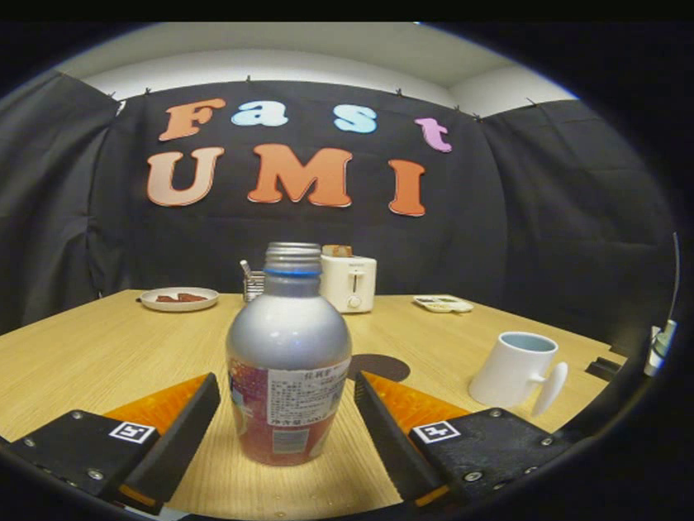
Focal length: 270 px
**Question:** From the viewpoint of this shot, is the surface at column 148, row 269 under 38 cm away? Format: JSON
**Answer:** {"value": false}

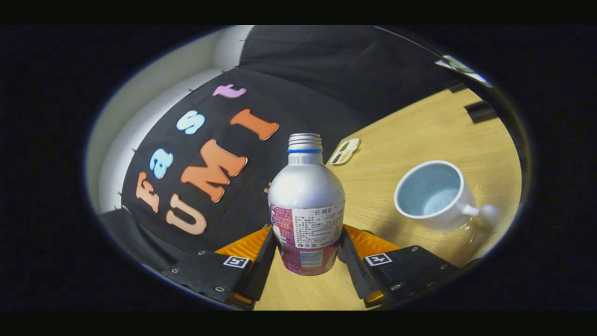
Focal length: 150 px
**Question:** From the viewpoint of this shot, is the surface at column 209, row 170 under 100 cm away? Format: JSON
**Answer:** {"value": true}

